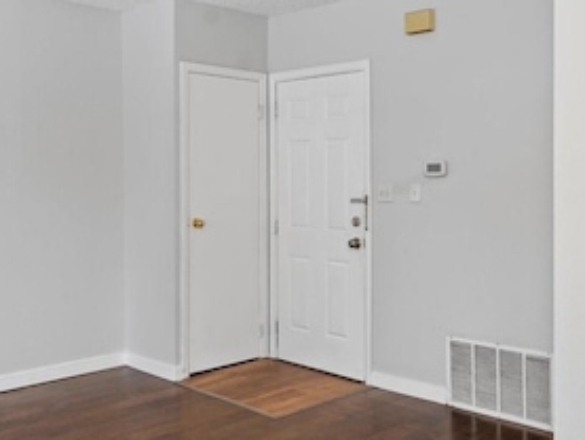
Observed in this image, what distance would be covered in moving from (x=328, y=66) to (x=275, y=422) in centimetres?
235

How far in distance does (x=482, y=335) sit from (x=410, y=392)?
2.12 feet

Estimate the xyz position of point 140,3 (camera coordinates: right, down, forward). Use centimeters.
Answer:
(-104, -149, 485)

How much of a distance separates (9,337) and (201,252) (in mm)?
1326

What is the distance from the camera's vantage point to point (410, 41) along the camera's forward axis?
14.2 ft

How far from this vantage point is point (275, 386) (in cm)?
462

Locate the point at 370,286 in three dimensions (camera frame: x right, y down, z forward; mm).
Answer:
(516, 431, 4618)

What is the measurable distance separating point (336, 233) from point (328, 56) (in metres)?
1.22

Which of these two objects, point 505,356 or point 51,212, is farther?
point 51,212

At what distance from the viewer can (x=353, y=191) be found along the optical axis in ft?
15.4

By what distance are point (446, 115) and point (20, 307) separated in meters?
2.96

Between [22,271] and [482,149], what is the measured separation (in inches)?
118

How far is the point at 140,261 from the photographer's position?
5030mm

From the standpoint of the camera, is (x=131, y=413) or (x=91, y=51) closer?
(x=131, y=413)

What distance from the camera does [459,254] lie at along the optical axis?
413cm

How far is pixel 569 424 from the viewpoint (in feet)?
8.94

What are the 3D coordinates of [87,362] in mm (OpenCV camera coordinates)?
(-1416, 985, 4990)

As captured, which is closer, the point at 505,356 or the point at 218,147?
the point at 505,356

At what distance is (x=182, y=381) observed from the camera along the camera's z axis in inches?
186

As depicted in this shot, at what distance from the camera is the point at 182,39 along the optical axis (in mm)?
4731

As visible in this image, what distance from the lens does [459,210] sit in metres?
4.13
